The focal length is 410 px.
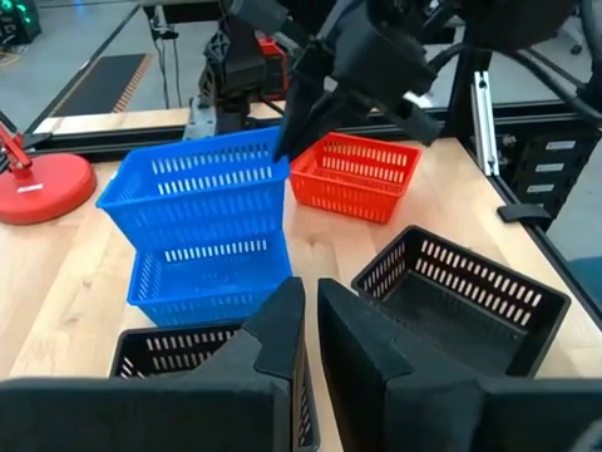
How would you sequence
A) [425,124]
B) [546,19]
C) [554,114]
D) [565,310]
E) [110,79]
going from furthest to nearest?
[110,79], [554,114], [565,310], [425,124], [546,19]

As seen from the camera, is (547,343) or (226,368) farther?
(547,343)

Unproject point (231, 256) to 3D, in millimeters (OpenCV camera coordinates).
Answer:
(-81, 35, 465)

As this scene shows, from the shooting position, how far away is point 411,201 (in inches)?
21.66

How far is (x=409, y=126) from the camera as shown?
311 millimetres

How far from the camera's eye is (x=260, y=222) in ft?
1.166

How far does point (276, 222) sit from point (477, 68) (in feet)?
1.406

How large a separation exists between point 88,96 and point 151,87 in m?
0.453

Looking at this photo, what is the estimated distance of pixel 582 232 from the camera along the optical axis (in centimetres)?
173.6

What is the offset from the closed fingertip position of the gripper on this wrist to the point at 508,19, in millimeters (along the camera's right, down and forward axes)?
(113, -136, 126)

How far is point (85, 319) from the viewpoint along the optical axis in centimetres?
41.0

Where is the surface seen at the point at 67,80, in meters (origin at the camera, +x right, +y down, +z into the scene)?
(-1.847, -1.144, 3.078)

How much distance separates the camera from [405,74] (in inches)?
9.80

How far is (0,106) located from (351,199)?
10.768 feet

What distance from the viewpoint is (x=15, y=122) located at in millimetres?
2572

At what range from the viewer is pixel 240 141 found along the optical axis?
0.371m

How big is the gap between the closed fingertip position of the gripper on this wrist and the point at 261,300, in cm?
27.7

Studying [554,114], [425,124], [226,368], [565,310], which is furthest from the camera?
[554,114]

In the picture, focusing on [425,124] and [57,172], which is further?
[57,172]

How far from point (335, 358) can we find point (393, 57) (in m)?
0.206

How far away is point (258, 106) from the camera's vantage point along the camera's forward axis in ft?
2.378

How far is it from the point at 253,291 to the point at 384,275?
0.136 meters

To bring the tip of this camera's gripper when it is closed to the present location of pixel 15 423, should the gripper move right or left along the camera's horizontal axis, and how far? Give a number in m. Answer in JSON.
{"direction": "left", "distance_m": 0.028}

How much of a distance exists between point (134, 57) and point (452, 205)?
3.623m

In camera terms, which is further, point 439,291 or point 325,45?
point 439,291

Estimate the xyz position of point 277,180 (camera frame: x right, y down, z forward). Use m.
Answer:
(-0.019, -0.036, 0.318)

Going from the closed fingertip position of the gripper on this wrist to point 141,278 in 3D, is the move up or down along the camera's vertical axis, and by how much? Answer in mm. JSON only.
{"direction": "down", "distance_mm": 31}
